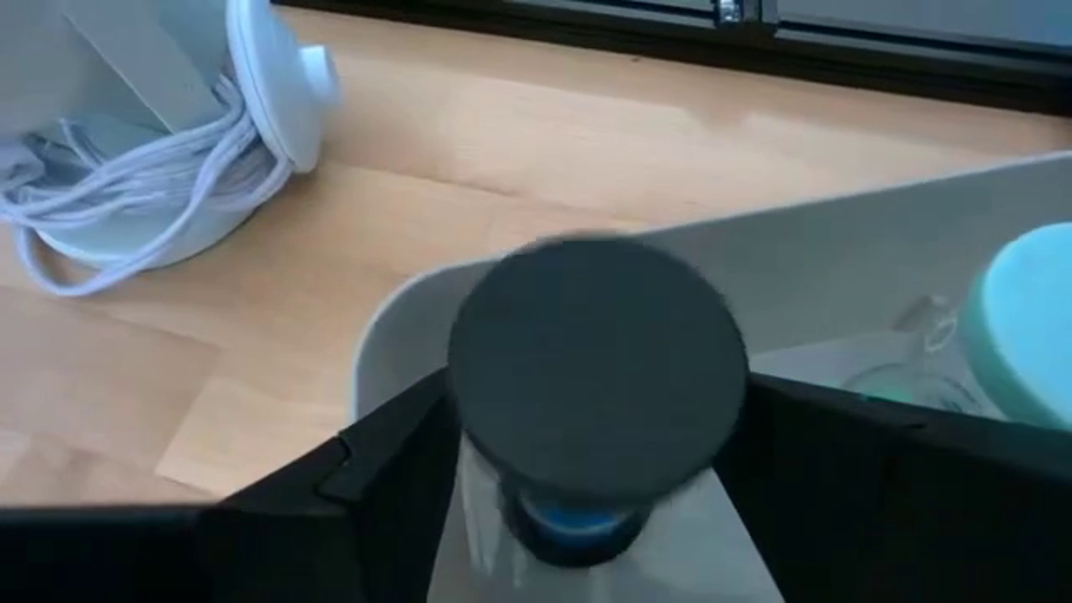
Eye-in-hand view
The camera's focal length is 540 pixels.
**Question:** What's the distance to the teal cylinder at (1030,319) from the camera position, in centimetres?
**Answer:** 8.6 centimetres

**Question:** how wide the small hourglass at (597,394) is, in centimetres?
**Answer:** 4.3 centimetres

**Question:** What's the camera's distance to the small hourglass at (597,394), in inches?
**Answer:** 3.0 inches

